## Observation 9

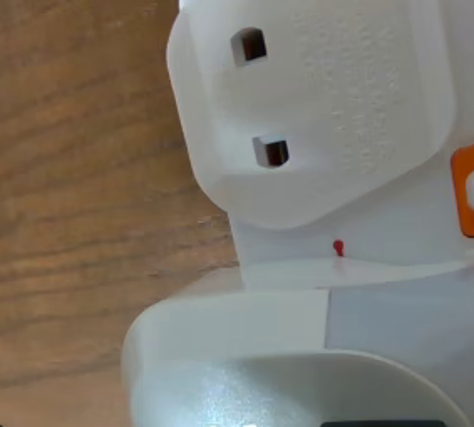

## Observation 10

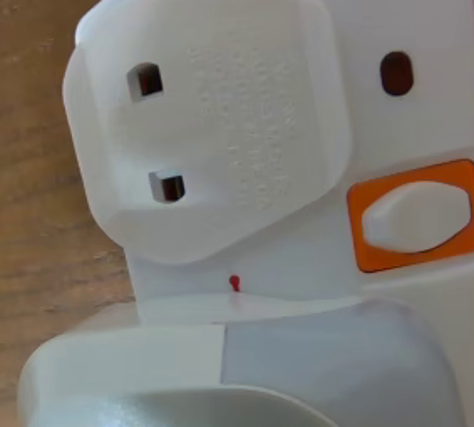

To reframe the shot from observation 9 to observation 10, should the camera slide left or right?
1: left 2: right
2
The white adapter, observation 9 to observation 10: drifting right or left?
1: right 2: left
2
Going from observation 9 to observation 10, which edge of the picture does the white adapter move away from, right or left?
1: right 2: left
1
